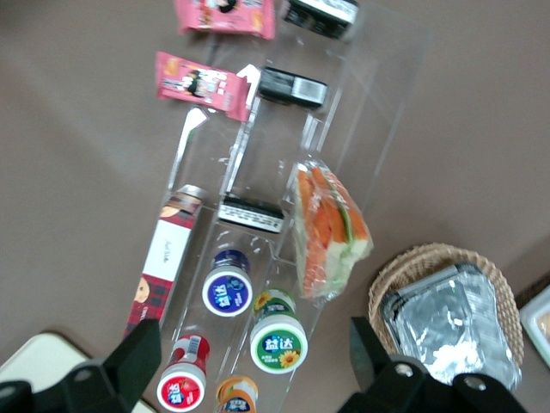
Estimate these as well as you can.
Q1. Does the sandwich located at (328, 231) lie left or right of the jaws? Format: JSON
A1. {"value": "right"}

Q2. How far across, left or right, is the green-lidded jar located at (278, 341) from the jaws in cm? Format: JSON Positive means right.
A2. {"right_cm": 0.9}

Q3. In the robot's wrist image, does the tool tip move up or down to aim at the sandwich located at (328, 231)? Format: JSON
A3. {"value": "up"}

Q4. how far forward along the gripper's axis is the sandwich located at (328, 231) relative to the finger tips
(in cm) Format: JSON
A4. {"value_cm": 13.2}

